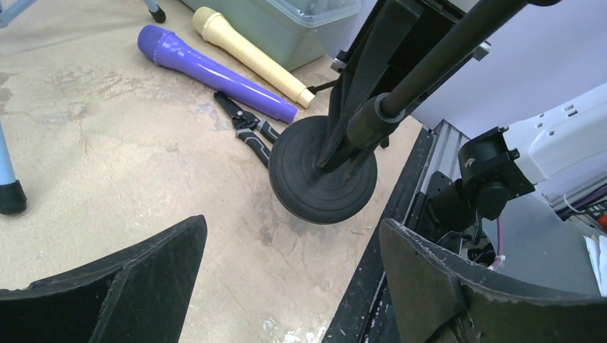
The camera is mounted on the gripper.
Query: how much to nudge the hand left or right for the purple microphone at (163, 46)
In centimeters, please. Tell me briefly.
Result: 18.4 cm to the left or so.
Query: if the hand moves 20 cm straight ahead, does it still fall short of the purple microphone at (163, 46)
Yes or no?
Result: yes
